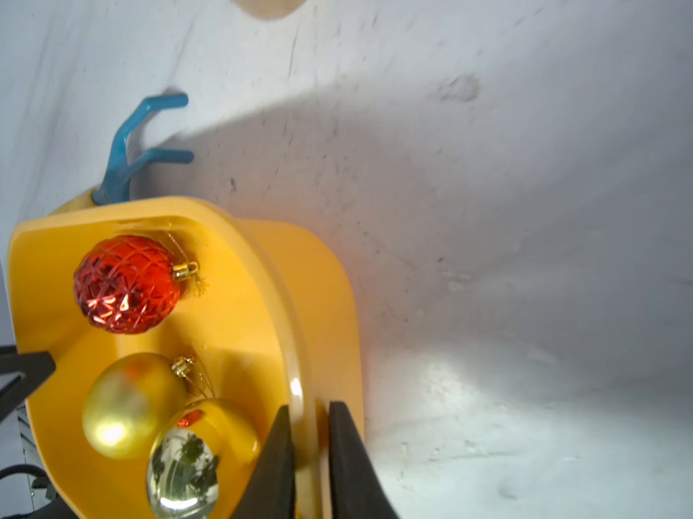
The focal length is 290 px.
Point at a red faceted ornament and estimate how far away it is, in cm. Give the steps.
Pixel: (125, 285)
Opposite edges: (116, 236), (135, 333)
Size in the image = sqrt((135 - 116)^2 + (333 - 236)^2) = 99 px
Real size ≈ 5.6 cm
Depth = focal length * real size / size in the image = 290 * 5.6 / 99 = 16.4 cm
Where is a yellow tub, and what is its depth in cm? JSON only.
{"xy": [276, 316], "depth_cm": 8.2}
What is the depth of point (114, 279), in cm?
16.9
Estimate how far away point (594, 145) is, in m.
0.095
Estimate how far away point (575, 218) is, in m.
0.100
